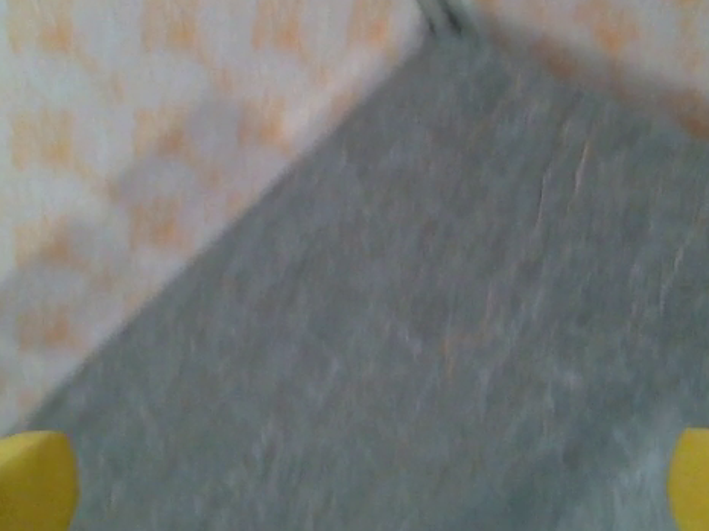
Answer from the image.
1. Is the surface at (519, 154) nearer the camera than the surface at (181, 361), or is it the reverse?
the surface at (519, 154)
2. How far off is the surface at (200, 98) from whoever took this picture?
about 52.3 centimetres
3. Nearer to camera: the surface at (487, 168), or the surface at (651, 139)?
the surface at (651, 139)
